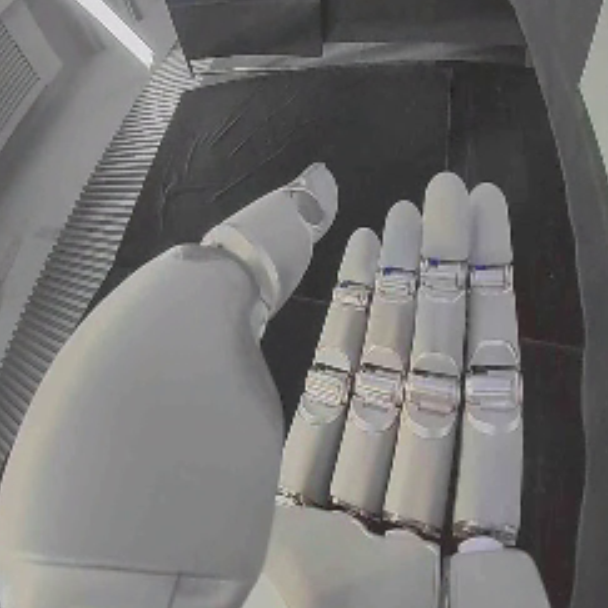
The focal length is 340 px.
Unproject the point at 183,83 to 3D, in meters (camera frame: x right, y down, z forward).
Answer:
(-0.563, -0.864, 1.459)

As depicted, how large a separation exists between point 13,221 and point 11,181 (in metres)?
0.20

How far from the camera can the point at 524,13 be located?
0.39 metres

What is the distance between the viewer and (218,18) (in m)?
1.12

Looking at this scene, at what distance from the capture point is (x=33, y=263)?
4.192 ft

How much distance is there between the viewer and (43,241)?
1328 millimetres

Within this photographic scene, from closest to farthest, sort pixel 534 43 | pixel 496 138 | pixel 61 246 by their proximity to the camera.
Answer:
pixel 534 43 < pixel 496 138 < pixel 61 246

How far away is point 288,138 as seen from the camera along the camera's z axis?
1.07 m

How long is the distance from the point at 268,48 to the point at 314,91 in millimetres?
280

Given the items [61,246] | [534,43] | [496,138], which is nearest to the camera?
[534,43]

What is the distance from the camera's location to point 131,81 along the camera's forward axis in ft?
5.45

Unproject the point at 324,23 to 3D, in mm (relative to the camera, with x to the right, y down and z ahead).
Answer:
(93, -828, 1110)

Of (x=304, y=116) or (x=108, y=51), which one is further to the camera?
(x=108, y=51)

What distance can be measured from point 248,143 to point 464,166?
0.69m

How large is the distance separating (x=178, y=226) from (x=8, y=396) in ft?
2.98

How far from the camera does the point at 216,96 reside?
1.32 metres

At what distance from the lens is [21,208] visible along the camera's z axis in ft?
4.39

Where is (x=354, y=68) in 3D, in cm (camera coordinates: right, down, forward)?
(19.6, -68.3, 113.5)

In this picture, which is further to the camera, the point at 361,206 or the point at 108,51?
the point at 108,51

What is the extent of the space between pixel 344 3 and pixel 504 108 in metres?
0.60

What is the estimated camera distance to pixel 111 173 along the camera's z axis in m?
1.35

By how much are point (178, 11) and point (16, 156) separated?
1.13 meters

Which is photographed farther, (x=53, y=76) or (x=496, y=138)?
(x=53, y=76)
